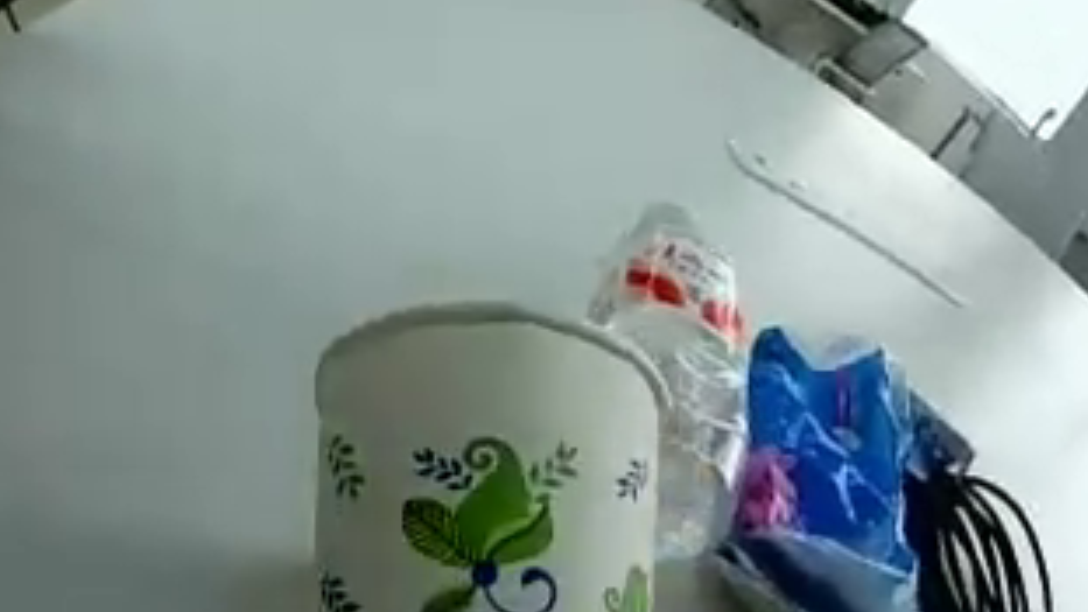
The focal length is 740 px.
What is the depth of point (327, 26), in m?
0.413
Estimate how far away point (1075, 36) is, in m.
2.499
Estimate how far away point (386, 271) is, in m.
0.280
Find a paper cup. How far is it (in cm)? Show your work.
Location: (484, 431)
Opposite edges: (320, 561), (652, 561)
Size in the image = 652 - 320 = 332 px
Actual size ≈ 5.2 cm
Depth = focal length · actual size / size in the image = 740 · 5.2 / 332 = 11.6 cm
